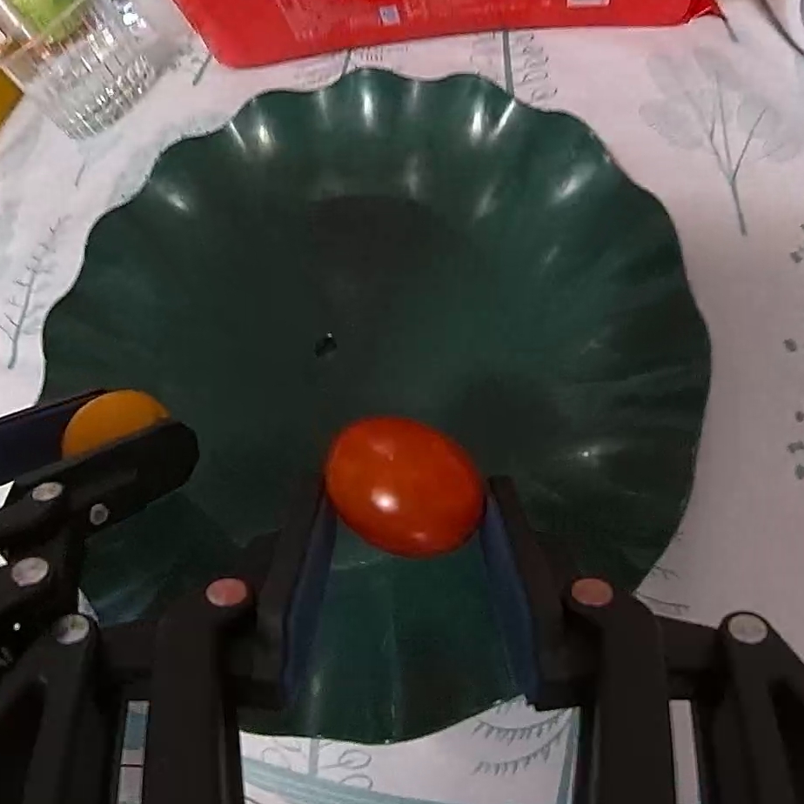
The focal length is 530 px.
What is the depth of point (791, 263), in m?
0.163
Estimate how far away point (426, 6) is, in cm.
22.1
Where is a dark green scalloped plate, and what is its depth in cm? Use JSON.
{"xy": [445, 254], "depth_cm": 18.3}
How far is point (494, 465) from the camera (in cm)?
15.4
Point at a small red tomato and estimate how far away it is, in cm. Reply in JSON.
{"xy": [402, 482], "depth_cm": 10.5}
